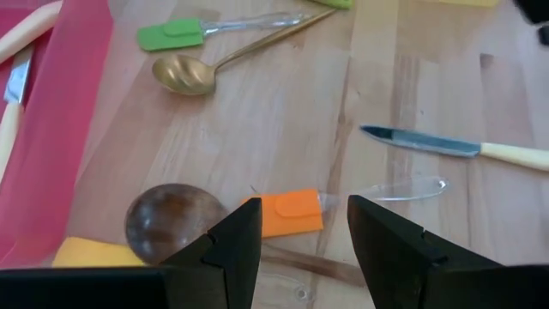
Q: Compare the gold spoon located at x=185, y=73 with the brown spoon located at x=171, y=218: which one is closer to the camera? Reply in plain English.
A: That's the brown spoon.
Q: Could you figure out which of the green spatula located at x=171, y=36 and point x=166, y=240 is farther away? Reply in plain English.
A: The green spatula located at x=171, y=36 is farther.
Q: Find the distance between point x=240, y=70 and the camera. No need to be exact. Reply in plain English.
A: 27 cm, roughly.
